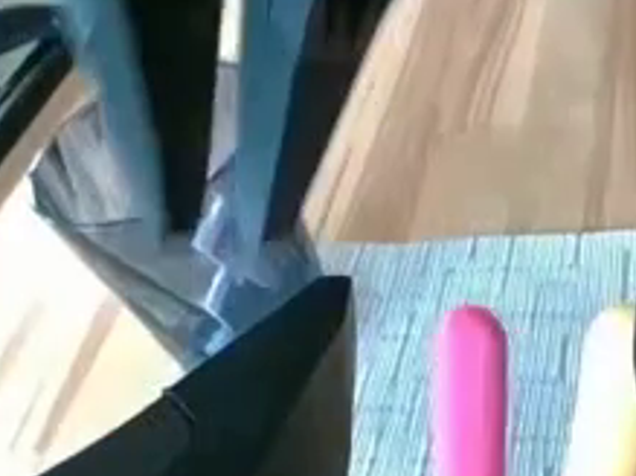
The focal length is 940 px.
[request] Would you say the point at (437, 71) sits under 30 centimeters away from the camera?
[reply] No.
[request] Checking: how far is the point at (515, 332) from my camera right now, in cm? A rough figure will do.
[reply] About 40 centimeters.
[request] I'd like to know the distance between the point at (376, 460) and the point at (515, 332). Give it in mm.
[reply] About 79 millimeters.
